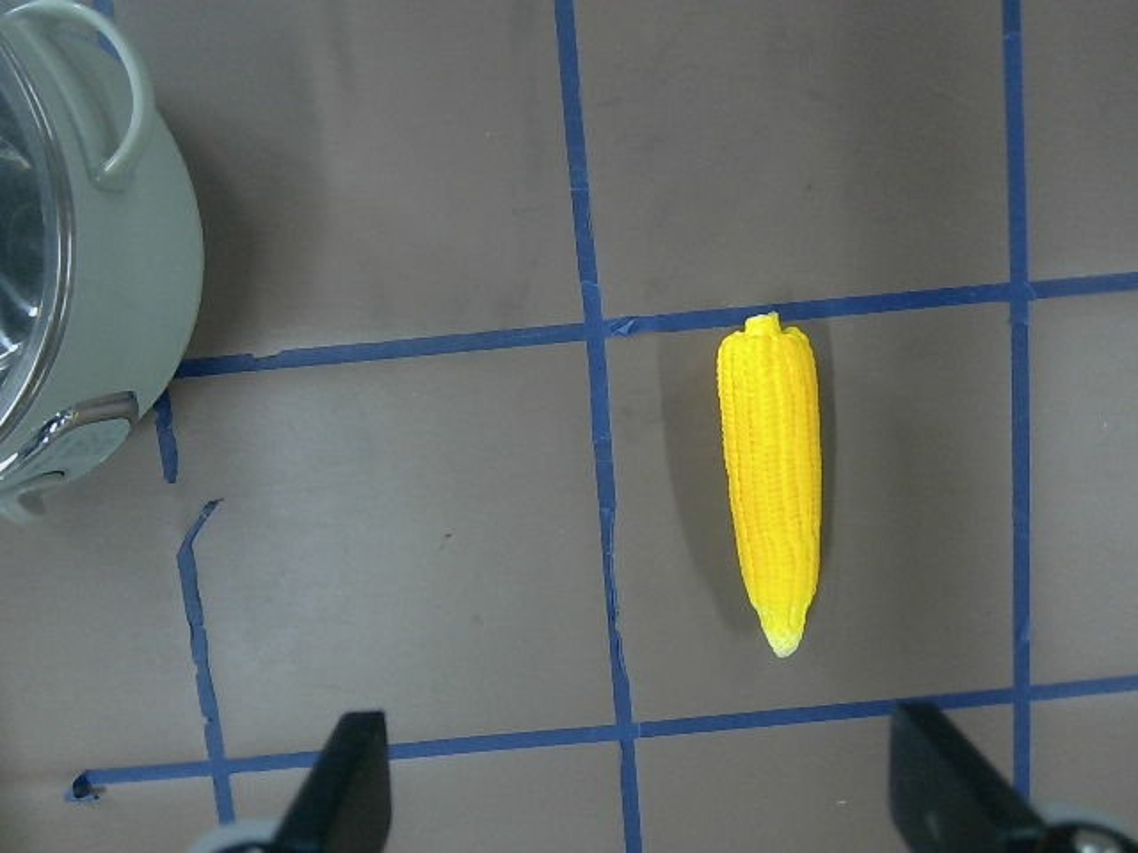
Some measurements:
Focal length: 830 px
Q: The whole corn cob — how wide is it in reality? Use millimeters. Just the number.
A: 49
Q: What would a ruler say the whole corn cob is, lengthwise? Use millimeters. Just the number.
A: 187
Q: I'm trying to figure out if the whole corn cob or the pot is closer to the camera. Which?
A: pot
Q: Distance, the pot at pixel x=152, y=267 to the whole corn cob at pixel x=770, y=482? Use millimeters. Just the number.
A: 312
